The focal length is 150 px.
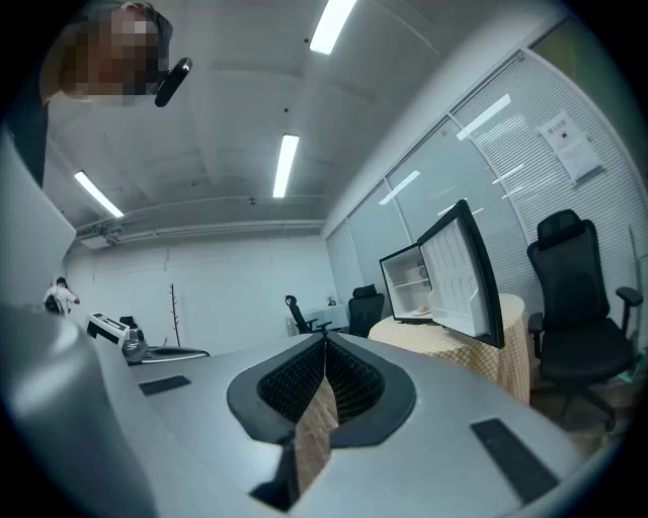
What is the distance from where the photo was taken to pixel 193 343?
2327 mm

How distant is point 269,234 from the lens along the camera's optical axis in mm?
3496

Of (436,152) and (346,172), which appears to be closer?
(436,152)

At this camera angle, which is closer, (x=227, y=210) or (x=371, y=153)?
(x=371, y=153)

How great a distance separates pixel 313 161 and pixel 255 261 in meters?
2.452

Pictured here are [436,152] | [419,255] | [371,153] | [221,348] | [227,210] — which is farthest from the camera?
[227,210]

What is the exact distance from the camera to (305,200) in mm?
3660

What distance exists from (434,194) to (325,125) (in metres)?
2.112

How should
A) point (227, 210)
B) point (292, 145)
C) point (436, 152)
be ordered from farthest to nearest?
point (227, 210), point (292, 145), point (436, 152)

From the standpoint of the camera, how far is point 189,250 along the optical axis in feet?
9.182

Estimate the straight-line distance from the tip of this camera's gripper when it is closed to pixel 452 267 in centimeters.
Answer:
63.5

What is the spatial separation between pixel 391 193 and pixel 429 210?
605mm

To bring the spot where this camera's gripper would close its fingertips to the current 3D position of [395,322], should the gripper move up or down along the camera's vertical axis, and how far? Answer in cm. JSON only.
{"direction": "down", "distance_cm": 41.3}

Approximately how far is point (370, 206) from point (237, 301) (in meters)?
3.094

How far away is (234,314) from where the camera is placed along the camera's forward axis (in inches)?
109.70

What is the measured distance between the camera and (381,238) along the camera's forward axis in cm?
208.8

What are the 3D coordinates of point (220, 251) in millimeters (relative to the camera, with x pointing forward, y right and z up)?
(3030, -2341, 189)

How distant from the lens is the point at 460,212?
371mm

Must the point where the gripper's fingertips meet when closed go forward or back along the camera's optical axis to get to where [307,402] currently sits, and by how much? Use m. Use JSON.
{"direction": "back", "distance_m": 0.029}

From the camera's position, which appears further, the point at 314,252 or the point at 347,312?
the point at 314,252

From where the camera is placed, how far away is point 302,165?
9.281ft

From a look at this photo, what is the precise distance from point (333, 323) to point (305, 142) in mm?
3470

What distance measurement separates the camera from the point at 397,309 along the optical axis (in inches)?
40.33

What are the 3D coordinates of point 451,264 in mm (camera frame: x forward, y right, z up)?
(501, 491, -18)

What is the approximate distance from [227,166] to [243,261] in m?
1.993

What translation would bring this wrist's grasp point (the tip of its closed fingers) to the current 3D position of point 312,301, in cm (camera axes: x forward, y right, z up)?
(324.0, -28.1, -89.0)

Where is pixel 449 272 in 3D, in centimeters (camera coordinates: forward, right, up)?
(52.5, 50.4, -5.2)
